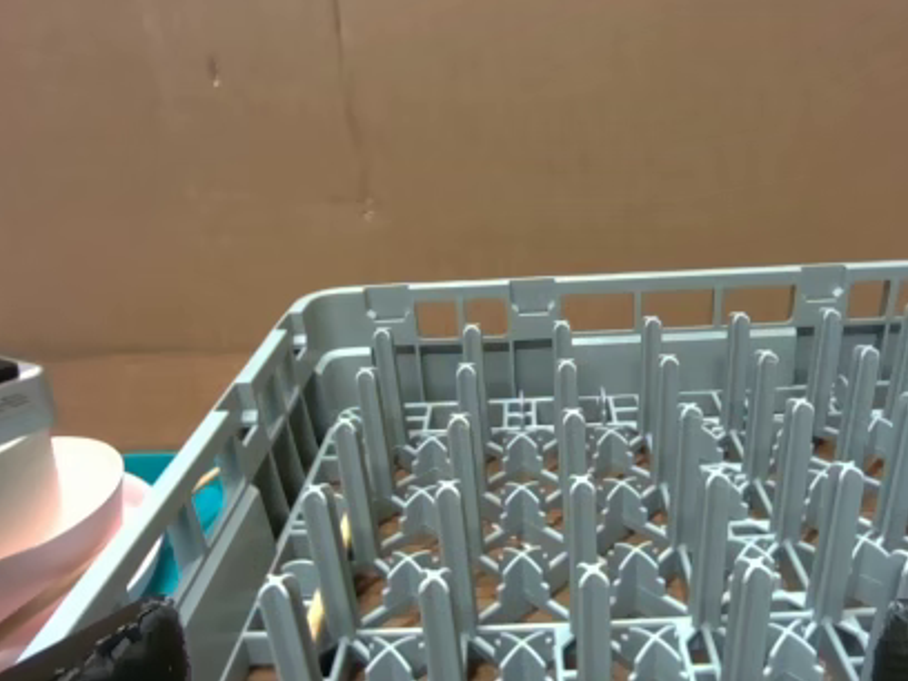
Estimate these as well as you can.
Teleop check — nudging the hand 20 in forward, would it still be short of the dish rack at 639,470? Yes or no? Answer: No.
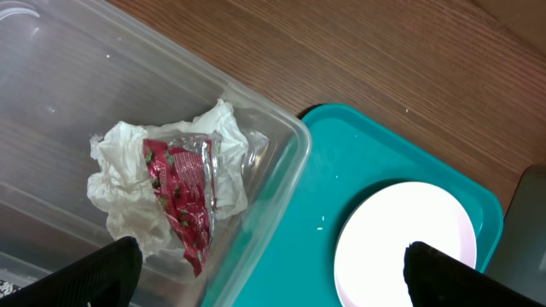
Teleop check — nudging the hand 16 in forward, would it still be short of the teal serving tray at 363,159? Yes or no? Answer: No.
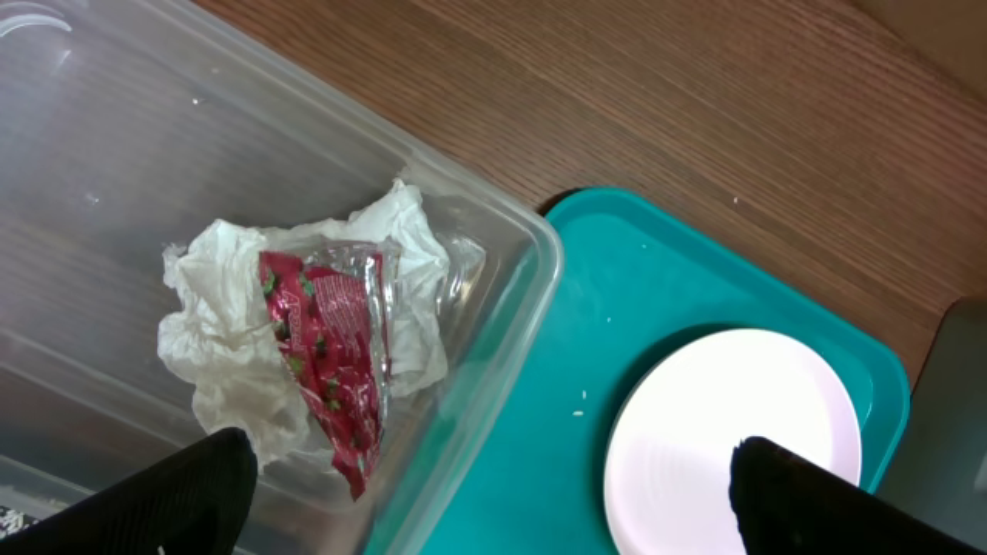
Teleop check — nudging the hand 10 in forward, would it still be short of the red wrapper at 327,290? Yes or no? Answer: No.
